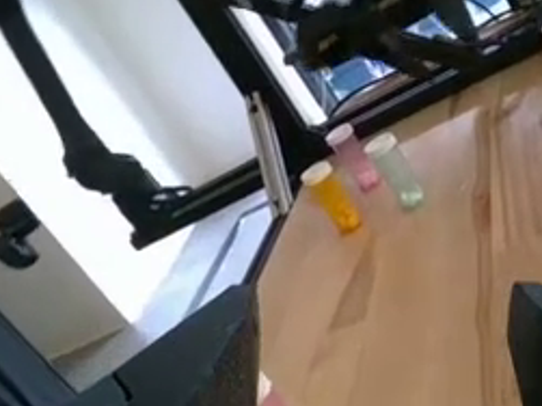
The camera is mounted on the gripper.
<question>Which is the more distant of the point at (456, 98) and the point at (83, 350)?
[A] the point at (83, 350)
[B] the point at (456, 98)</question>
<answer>[A] the point at (83, 350)</answer>
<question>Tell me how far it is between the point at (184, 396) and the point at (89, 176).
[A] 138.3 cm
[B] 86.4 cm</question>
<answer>[B] 86.4 cm</answer>
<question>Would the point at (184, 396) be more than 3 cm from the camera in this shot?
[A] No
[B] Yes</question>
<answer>[B] Yes</answer>
